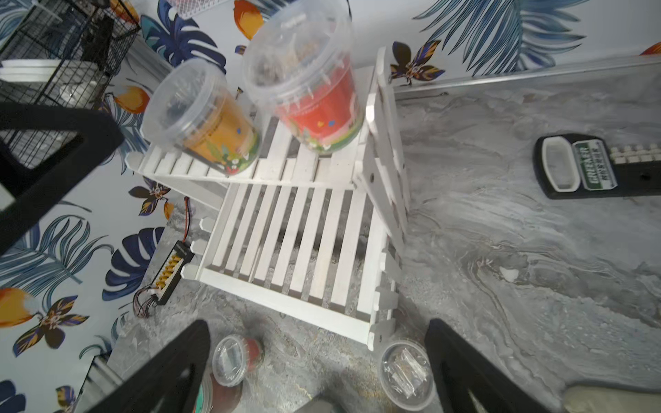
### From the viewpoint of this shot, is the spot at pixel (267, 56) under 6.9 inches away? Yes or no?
yes

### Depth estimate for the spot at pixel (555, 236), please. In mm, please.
326 millimetres

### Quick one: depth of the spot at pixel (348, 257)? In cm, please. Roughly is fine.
30 centimetres

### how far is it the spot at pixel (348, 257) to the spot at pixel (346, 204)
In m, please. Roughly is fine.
0.08 metres

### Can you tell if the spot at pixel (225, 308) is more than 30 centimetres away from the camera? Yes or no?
yes

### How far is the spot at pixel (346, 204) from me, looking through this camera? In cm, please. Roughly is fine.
34 centimetres

